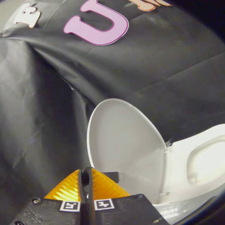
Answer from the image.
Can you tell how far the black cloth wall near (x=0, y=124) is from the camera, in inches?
11.1 inches

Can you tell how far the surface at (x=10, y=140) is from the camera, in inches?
11.2 inches

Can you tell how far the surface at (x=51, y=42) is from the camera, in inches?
15.3 inches

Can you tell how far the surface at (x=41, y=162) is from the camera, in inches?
12.5 inches

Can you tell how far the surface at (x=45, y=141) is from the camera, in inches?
14.2 inches

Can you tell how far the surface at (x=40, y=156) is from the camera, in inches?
12.9 inches

